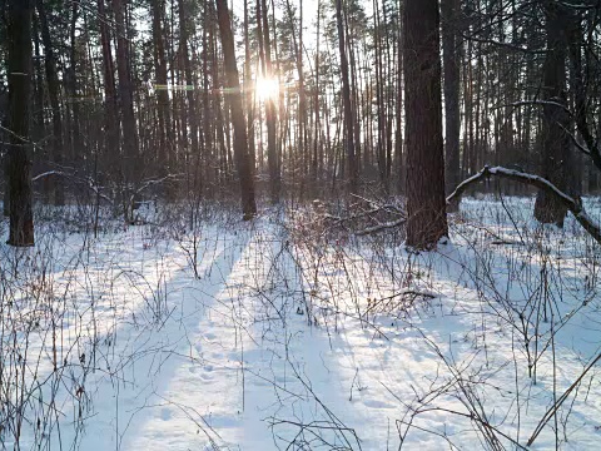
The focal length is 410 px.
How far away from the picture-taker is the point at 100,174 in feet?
33.9

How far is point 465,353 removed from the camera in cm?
256

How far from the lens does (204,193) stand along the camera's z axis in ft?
48.1

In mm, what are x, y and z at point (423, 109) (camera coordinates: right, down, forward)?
(1562, -1484, 5373)

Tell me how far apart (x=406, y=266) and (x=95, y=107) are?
1309 cm

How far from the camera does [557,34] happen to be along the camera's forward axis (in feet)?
16.0

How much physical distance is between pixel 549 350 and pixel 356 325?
1191mm

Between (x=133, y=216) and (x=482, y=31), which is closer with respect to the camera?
(x=482, y=31)

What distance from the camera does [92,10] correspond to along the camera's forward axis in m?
6.17

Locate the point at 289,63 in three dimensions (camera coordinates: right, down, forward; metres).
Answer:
(-0.77, -10.73, 26.92)

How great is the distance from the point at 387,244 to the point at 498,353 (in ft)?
12.3

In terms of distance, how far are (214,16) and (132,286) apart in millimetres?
20663

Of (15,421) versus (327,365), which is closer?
(15,421)

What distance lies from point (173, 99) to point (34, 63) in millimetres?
7162

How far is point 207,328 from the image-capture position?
296cm

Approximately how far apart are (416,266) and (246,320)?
2435mm

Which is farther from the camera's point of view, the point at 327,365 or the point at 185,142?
the point at 185,142

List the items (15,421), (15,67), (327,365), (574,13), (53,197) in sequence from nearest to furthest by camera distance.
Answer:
(15,421) → (327,365) → (574,13) → (15,67) → (53,197)

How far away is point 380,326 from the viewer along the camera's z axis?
10.0 ft

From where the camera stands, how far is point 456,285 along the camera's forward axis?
4.11 meters

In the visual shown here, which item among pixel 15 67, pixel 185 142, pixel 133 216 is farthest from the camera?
pixel 185 142

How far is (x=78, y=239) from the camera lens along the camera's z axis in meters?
7.46

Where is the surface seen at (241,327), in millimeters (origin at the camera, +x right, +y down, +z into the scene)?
(-442, 750, 2956)
